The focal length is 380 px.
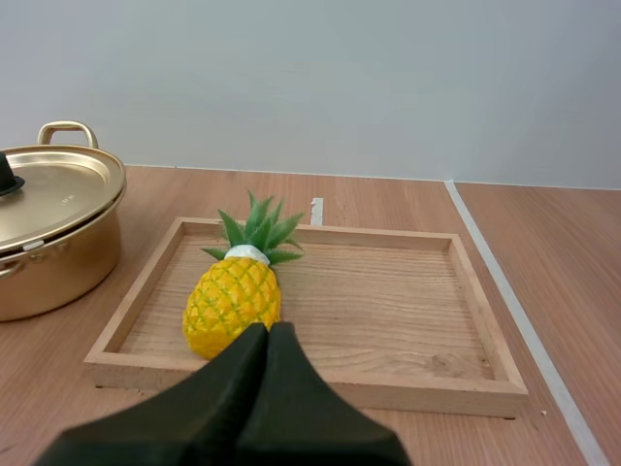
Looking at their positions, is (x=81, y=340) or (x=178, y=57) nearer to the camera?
(x=81, y=340)

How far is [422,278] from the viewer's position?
1.033ft

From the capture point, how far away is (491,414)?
0.224m

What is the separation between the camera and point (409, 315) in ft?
0.922

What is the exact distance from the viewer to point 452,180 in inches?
18.80

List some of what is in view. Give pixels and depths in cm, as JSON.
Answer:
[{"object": "tray", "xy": [490, 321], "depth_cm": 25.9}, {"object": "pineapple", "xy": [234, 304], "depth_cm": 21.1}]

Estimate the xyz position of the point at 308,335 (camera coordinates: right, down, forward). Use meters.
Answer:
(-0.003, 0.069, 0.262)

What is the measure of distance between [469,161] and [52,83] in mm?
497

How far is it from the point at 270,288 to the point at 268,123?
0.270 metres

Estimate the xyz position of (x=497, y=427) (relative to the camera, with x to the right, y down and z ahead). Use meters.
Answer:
(0.109, 0.113, 0.221)

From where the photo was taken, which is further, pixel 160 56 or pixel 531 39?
pixel 160 56

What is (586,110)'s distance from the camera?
413 millimetres

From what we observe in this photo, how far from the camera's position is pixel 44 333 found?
0.872ft

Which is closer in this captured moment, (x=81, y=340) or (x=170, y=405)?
(x=170, y=405)

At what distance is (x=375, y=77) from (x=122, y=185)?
0.276 meters

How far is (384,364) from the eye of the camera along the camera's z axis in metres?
0.245

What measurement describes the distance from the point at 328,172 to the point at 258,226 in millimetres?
220

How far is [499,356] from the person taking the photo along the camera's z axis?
23.7cm
